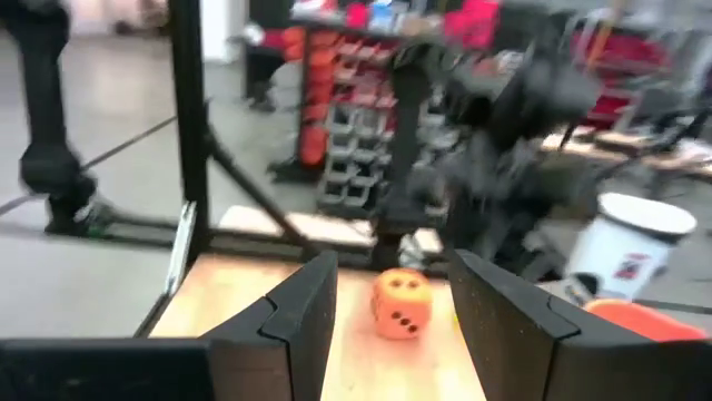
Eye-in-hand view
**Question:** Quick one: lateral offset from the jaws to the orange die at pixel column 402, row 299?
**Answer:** About 55 millimetres right, I think.

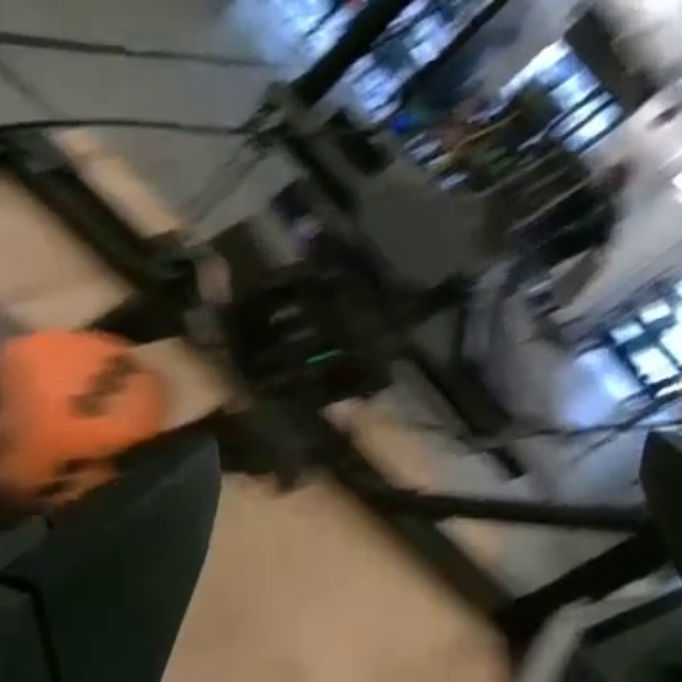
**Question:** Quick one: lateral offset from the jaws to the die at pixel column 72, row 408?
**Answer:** About 163 millimetres left, I think.

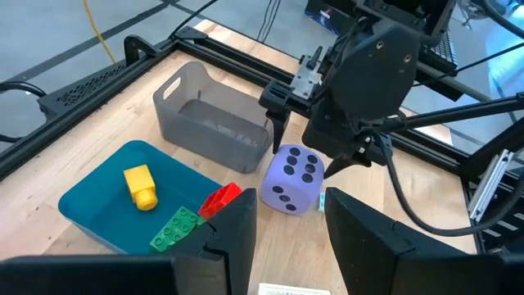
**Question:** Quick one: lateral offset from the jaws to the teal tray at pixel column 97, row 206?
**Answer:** About 227 millimetres left, I think.

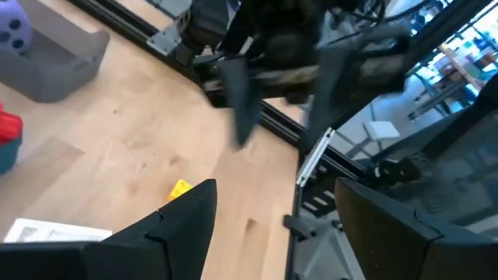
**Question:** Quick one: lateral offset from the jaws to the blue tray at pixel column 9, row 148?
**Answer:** About 274 millimetres left, I think.

